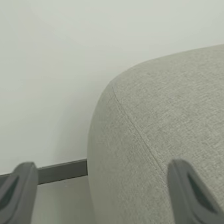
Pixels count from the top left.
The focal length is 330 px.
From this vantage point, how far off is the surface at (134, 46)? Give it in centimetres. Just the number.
68.9
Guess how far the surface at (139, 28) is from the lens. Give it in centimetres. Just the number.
67.3
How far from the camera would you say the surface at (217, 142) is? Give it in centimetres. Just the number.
28.2
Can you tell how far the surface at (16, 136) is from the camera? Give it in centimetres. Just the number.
71.5
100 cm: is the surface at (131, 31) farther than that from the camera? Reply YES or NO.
NO.
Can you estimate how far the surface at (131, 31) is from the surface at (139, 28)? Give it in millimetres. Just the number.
16
